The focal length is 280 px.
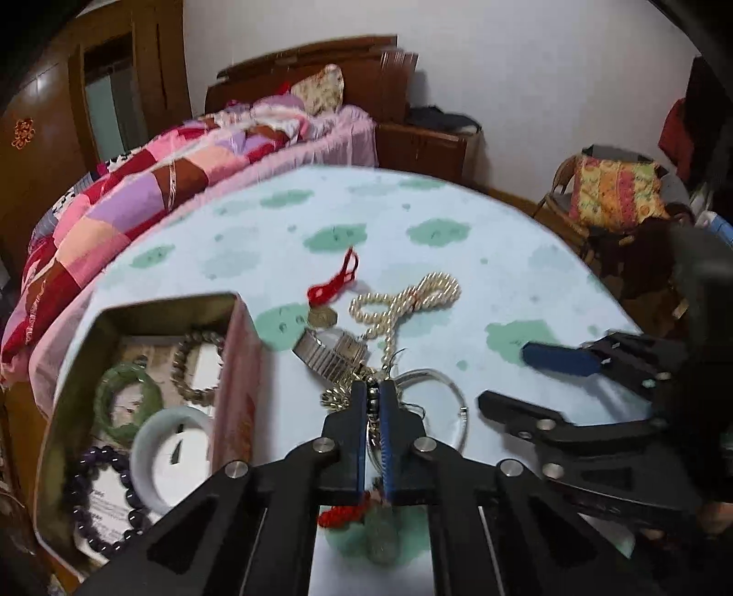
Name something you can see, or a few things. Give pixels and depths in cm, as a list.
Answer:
- coin [322,317]: 21.2 cm

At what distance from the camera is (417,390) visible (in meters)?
0.171

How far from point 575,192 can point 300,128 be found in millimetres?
1202

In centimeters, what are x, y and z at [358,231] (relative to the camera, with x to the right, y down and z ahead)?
(-1.1, -8.8, 28.5)

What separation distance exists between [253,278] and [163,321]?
9.3 cm

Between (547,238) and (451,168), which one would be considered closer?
(547,238)

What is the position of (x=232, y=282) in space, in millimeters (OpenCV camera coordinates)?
(-129, -32, 241)

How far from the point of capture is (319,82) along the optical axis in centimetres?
126.0

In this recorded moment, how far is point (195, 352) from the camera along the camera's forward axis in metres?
0.185

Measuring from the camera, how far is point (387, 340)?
0.637 ft

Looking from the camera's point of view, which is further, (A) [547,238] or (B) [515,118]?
(B) [515,118]

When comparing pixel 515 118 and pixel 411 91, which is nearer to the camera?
pixel 515 118

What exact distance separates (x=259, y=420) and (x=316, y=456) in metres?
0.102

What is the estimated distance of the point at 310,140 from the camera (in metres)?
1.102

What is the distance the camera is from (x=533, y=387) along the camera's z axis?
16.3 centimetres

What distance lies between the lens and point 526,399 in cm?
15.8

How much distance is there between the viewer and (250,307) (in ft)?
0.723

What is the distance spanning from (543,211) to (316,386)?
1.173 metres
